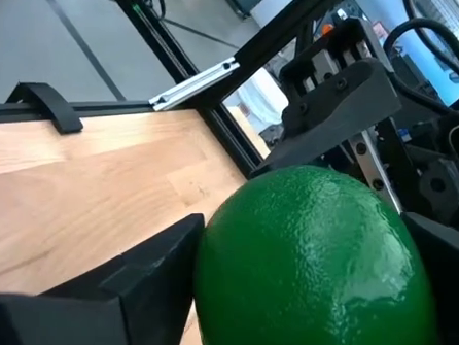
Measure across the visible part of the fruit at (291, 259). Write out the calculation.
Actual size ≈ 5.5 cm
Edges: (197, 259), (420, 259)
Size in the image = 420 - 197 = 223 px
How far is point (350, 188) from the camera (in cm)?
8.7
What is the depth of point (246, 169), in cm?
54.5
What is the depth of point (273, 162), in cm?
11.8
